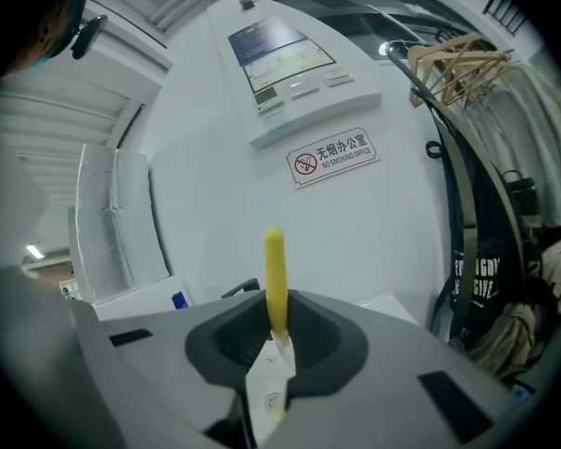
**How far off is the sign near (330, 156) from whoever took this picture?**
0.354 m

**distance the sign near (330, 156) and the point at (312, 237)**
0.232 m

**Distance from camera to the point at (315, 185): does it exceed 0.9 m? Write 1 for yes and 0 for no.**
0

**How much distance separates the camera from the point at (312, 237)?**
0.378 m

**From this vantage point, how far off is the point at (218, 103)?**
0.447 m

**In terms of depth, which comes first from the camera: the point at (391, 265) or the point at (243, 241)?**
The point at (391, 265)

